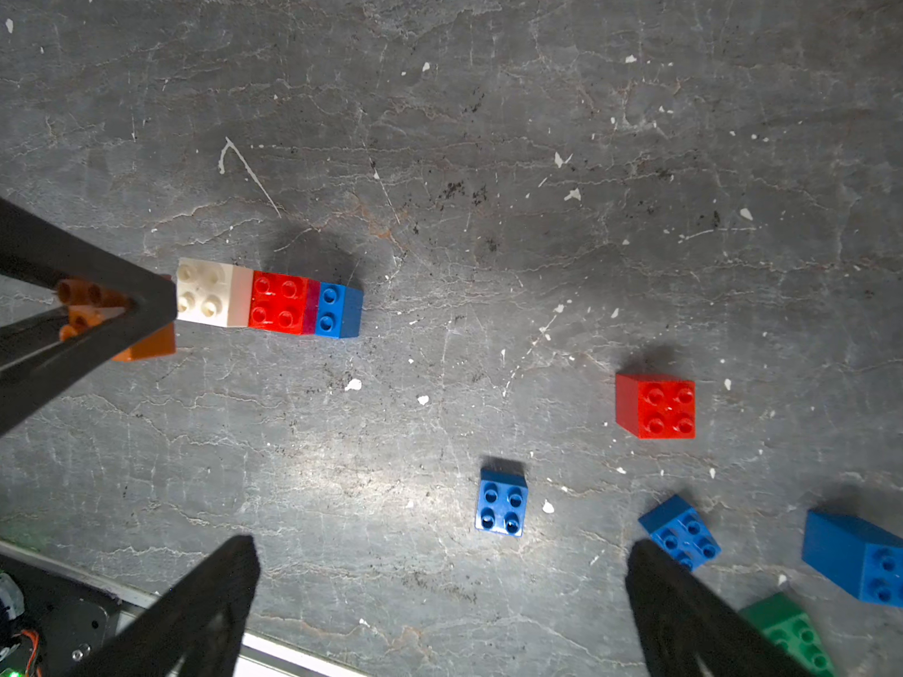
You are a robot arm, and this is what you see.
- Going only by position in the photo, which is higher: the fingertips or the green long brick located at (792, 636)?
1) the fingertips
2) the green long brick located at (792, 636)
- 1)
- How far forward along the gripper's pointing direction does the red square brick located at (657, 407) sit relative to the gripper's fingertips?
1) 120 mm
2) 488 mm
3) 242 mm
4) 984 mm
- 1)
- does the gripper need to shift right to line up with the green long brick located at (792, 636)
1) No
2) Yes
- 2)
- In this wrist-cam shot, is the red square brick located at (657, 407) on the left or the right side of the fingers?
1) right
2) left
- 1)
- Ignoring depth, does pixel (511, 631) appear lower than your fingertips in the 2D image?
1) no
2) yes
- 2)
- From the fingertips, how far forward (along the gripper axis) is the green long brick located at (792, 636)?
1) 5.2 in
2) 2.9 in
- 2)
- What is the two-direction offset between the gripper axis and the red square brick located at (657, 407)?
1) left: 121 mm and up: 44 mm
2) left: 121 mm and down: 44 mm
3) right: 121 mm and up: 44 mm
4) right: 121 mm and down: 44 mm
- 4)
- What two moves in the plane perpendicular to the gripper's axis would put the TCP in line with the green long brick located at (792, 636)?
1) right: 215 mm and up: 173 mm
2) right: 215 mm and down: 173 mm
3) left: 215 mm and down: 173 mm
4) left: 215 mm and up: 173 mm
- 2)
